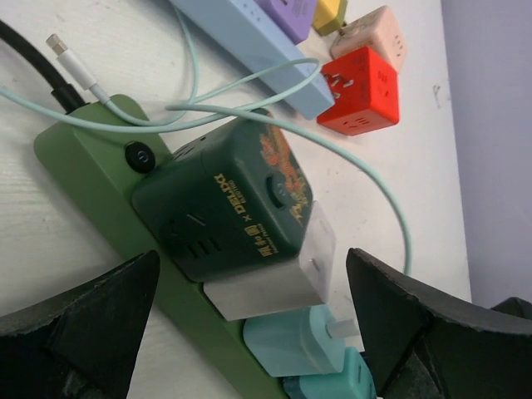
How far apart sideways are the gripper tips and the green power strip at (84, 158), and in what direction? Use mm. 69 millimeters to the left to line up with the green power strip at (84, 158).
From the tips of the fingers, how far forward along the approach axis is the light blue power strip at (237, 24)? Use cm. Close to 14.0 centimeters.
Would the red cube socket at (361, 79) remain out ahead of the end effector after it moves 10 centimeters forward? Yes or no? Yes
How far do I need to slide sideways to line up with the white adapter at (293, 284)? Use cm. 1.7 centimeters to the right to line up with the white adapter at (293, 284).
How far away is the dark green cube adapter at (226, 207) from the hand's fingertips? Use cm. 3.3 centimeters away.
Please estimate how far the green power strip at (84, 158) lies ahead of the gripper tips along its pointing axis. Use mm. 22 millimeters from the fingertips.
